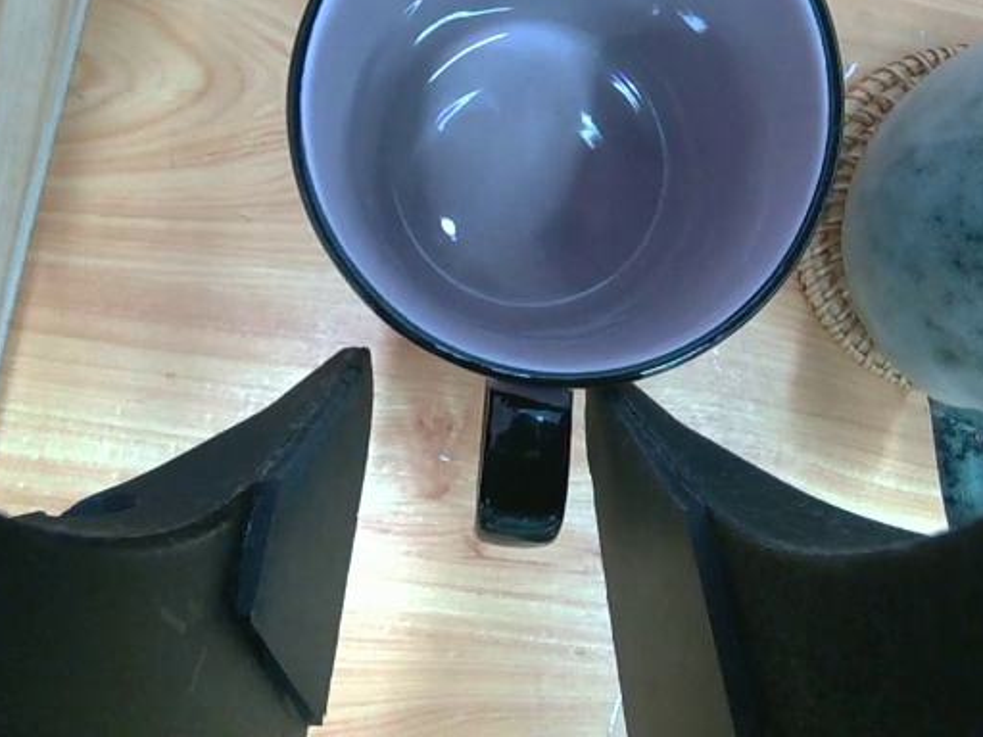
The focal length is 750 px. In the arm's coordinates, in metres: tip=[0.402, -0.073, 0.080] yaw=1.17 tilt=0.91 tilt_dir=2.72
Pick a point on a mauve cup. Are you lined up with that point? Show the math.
Mauve cup: at (569, 83)
Spot straight below the gripper: (476, 376)
Offset right in the image ≈ 0.020 m
Offset up in the image ≈ 0.067 m
Image right, in the arm's axes = (cos(yaw), sin(yaw)) = (cos(1.17), sin(1.17)) = (0.390, 0.921)
Image up, in the arm's axes = (-sin(yaw), cos(yaw)) = (-0.921, 0.390)
Move = offset right × image right + offset up × image up = 0.020 × (0.390, 0.921) + 0.067 × (-0.921, 0.390) = (-0.054, 0.045) m
Target = tip + move = (0.402, -0.073) + (-0.054, 0.045) = (0.348, -0.028) m
Length of the move = √((-0.054)² + 0.045²) = 0.070 m
Lined up (within 0.02 m)? 0.070 ≥ 0.02, so no
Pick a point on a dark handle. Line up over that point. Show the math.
Dark handle: at (527, 434)
Spot straight below the gripper: (476, 376)
Offset right in the image ≈ 0.009 m
Offset up in the image ≈ -0.008 m
Image right, in the arm's axes = (cos(yaw), sin(yaw)) = (cos(1.17), sin(1.17)) = (0.390, 0.921)
Image up, in the arm's axes = (-sin(yaw), cos(yaw)) = (-0.921, 0.390)
Move = offset right × image right + offset up × image up = 0.009 × (0.390, 0.921) + (-0.008) × (-0.921, 0.390) = (0.011, 0.005) m
Target = tip + move = (0.402, -0.073) + (0.011, 0.005) = (0.413, -0.068) m
Length of the move = √(0.011² + 0.005²) = 0.012 m
Lined up before moving (within 0.02 m)? 0.012 < 0.02, so yes
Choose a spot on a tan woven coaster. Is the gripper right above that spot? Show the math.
Tan woven coaster: at (876, 93)
Spot straight below the gripper: (476, 376)
Offset right in the image ≈ 0.111 m
Offset up in the image ≈ 0.076 m
Image right, in the arm's axes = (cos(yaw), sin(yaw)) = (cos(1.17), sin(1.17)) = (0.390, 0.921)
Image up, in the arm's axes = (-sin(yaw), cos(yaw)) = (-0.921, 0.390)
Move = offset right × image right + offset up × image up = 0.111 × (0.390, 0.921) + 0.076 × (-0.921, 0.390) = (-0.027, 0.132) m
Target = tip + move = (0.402, -0.073) + (-0.027, 0.132) = (0.375, 0.059) m
Length of the move = √((-0.027)² + 0.132²) = 0.135 m
Lined up (within 0.02 m)? 0.135 ≥ 0.02, so no
